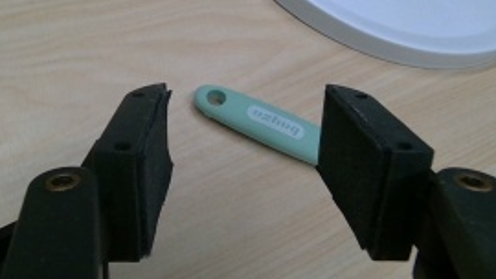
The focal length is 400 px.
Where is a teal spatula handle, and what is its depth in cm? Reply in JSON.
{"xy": [267, 123], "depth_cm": 15.8}
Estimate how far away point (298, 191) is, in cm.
15.5
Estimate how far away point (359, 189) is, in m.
0.09
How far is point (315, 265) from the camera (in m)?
0.14
